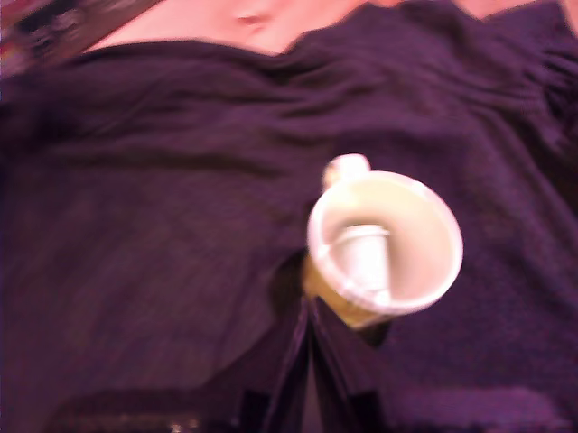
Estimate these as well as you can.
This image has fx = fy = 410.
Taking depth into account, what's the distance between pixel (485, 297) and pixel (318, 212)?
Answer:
15.5 centimetres
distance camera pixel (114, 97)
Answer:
30.5 centimetres
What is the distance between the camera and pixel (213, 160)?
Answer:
30.9 centimetres
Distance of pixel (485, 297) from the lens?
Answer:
29.3 centimetres
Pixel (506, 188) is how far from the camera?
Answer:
31.5 centimetres
